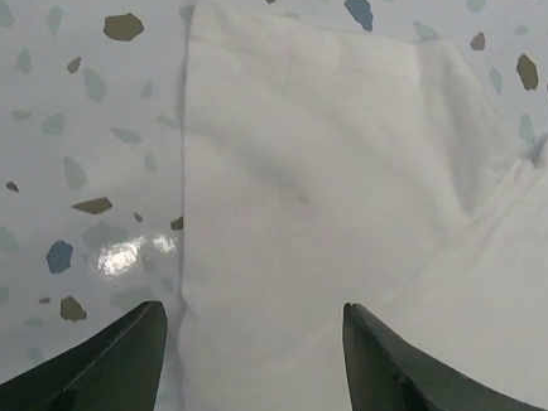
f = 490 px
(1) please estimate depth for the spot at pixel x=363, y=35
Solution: Close to 26.8 cm.
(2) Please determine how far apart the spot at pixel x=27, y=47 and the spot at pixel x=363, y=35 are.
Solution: Approximately 17.0 cm.
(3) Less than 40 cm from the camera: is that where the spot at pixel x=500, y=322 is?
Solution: Yes
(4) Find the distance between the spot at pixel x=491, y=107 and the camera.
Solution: That's 27.7 cm.
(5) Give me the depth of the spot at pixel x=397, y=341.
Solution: It's 10.6 cm away.
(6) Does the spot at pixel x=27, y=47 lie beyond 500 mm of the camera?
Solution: No
